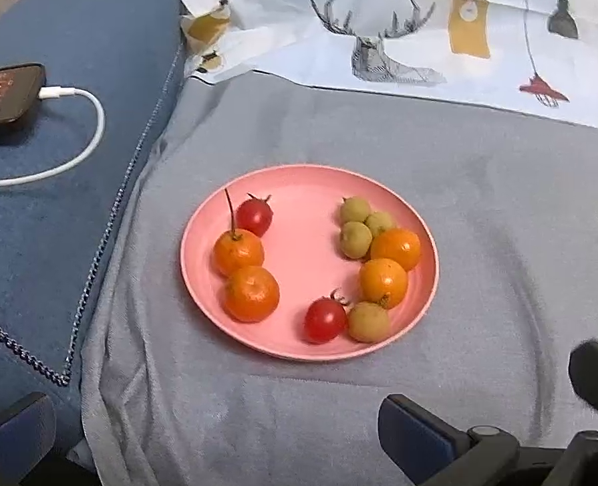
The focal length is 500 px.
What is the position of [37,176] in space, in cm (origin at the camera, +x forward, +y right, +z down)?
(25.5, -14.8, -4.0)

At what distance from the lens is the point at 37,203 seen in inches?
10.65

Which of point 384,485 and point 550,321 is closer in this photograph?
point 384,485

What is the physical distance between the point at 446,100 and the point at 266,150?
0.851 feet

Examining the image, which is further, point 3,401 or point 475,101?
point 475,101

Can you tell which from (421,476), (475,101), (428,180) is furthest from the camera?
(475,101)

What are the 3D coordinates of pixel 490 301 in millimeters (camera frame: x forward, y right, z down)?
(386, 159, 45)

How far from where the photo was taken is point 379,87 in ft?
2.01

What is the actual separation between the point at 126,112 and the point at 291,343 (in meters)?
0.25

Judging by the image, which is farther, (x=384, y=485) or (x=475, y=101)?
(x=475, y=101)

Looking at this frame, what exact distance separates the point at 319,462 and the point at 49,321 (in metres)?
0.19

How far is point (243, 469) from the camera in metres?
0.29

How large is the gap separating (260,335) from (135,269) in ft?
0.35

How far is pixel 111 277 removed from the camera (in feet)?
1.17

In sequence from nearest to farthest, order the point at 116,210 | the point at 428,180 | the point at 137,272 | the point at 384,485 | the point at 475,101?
the point at 384,485 < the point at 137,272 < the point at 116,210 < the point at 428,180 < the point at 475,101

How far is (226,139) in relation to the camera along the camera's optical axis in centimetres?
50.2

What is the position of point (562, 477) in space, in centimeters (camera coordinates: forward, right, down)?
(7.3, 4.9, 4.0)

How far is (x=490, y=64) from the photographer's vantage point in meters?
0.66

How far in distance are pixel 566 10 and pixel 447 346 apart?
2.093 feet

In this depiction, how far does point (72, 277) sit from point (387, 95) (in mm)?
444

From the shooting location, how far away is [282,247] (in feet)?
1.35

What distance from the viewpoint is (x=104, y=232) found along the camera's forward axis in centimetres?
37.0

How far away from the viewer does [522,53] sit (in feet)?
2.21
